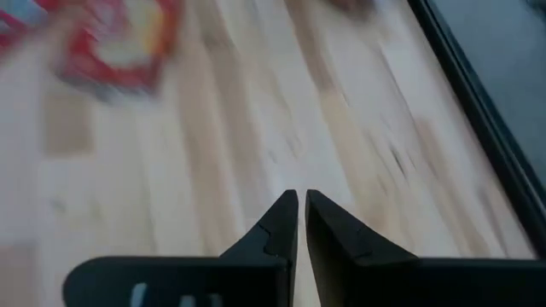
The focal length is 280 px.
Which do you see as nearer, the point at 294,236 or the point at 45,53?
the point at 294,236

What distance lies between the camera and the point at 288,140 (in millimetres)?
328

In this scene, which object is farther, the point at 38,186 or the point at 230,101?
the point at 230,101

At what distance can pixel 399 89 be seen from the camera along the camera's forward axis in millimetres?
395

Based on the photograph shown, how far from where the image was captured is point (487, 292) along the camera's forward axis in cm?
3.5

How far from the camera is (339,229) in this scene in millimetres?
72

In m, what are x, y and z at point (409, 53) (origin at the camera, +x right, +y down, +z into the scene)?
(0.204, -0.157, 0.424)

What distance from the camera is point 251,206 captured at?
29.2cm

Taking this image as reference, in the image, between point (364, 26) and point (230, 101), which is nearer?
point (230, 101)

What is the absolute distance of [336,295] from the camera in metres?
0.068

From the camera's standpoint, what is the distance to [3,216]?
0.242 m

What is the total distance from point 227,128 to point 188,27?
147mm

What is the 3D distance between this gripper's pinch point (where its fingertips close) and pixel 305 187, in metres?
0.206

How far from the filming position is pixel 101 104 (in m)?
0.294

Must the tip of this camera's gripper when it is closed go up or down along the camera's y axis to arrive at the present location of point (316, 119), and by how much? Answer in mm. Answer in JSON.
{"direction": "up", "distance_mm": 63}

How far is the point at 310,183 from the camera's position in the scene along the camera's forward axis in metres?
0.316

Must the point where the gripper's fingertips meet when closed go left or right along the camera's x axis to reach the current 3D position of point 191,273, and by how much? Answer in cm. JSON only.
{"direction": "left", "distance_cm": 2.1}

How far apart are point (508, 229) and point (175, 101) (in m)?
0.442

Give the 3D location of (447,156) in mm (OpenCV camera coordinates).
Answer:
(230, 1, 373)

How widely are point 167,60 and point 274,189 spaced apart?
19.8 centimetres

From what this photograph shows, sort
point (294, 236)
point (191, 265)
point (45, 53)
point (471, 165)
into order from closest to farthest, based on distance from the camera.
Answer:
1. point (191, 265)
2. point (294, 236)
3. point (45, 53)
4. point (471, 165)

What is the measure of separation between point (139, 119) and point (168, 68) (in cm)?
7.2

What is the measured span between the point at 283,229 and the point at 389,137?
1.070 ft

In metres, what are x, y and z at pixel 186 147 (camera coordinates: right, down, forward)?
(-0.097, -0.009, 0.299)

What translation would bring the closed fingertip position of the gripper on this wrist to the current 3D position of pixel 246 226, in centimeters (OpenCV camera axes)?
(-4.1, 5.4, 17.6)

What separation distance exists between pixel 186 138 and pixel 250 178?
8.2cm

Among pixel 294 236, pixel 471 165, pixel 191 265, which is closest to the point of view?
pixel 191 265
